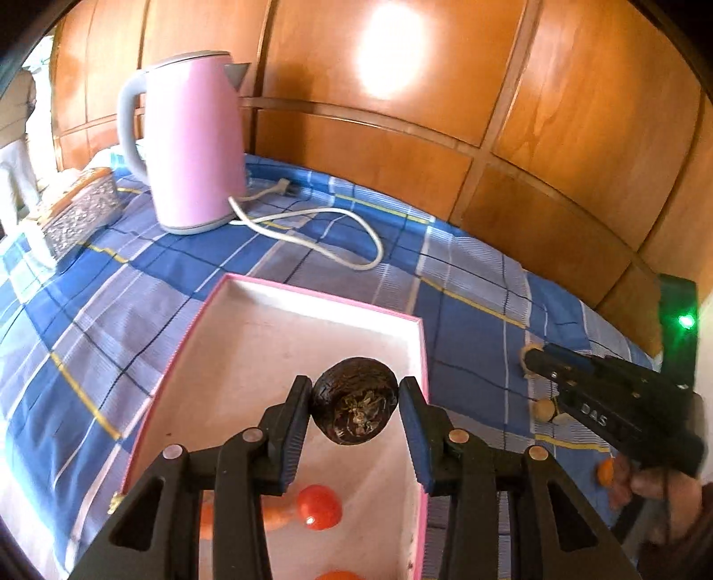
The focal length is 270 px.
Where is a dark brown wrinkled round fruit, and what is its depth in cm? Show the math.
Position in the image: (354, 403)
Edge pixels: (322, 432), (388, 366)
Size in pixels = √((388 − 322)² + (432 − 366)²) = 93 px
True size ≈ 4.1 cm
Depth = focal length × true size ÷ size in pixels = 270 × 4.1 ÷ 93 = 11.9 cm
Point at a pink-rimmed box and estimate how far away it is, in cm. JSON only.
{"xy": [321, 296], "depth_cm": 24.2}
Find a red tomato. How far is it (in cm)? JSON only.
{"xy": [318, 507], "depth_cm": 13.2}
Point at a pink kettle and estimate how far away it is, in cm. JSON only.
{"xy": [192, 142], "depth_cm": 23.3}
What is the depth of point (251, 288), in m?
0.242
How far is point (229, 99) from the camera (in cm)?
22.7
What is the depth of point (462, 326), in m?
0.302
